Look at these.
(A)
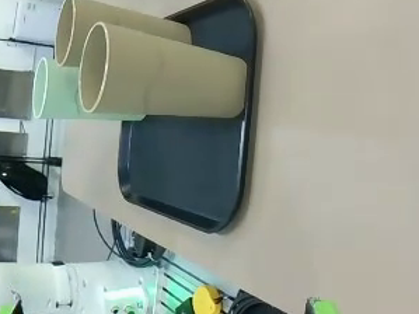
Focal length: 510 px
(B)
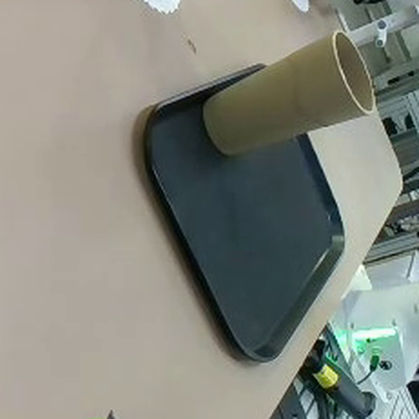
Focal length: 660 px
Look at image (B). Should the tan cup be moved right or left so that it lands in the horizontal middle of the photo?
Left.

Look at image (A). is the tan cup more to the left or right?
Left.

